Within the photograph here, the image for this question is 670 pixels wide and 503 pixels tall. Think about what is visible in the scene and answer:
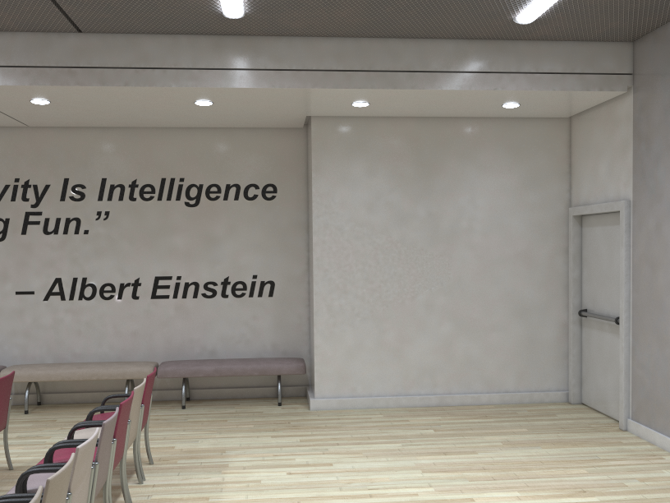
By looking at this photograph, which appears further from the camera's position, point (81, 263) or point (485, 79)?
point (81, 263)

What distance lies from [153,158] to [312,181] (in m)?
2.19

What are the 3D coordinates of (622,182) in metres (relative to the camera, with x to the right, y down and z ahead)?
(3.03, -0.73, 7.69)

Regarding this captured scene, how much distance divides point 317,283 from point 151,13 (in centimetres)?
364

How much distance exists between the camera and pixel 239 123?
9131 millimetres

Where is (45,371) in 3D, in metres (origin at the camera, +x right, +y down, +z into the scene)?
(-3.48, 1.45, 8.71)

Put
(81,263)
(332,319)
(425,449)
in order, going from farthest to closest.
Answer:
(81,263)
(332,319)
(425,449)

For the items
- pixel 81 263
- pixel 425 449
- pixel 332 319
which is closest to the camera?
pixel 425 449

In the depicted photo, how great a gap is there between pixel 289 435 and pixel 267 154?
3.76 m

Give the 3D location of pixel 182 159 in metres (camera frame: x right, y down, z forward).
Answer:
(-1.96, -1.18, 9.41)

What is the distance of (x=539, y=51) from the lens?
739 centimetres

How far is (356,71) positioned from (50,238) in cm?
461

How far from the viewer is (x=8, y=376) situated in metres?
6.20

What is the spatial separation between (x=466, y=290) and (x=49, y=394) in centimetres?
542

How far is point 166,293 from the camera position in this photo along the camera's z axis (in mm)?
9400

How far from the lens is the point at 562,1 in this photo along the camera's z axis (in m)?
6.21

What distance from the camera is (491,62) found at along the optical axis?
289 inches

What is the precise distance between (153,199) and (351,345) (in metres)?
3.16

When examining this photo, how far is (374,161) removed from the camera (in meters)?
8.78

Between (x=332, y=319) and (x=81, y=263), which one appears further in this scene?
(x=81, y=263)

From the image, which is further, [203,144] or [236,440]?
[203,144]

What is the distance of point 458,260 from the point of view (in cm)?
889

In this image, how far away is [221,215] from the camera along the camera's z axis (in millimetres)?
9461
